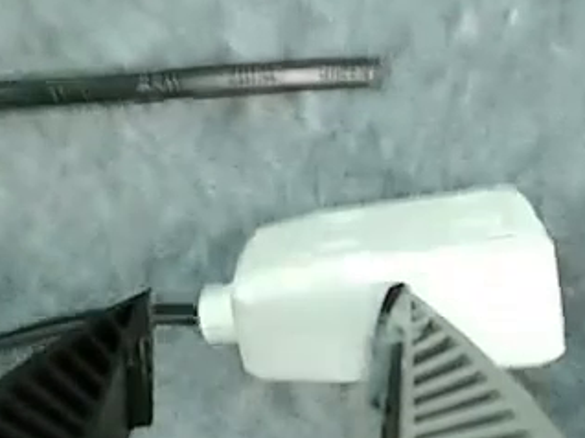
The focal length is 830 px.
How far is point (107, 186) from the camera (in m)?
0.153
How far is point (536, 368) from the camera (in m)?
0.158
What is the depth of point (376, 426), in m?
0.163
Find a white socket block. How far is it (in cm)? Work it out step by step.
Position in the image: (300, 300)
Edges: (200, 304), (555, 273)
Apparent size = √((555 - 200)² + (304 - 273)²) = 356 px
Real size ≈ 5.9 cm
Distance from the camera = focal length · real size / apparent size = 830 · 5.9 / 356 = 13.8 cm
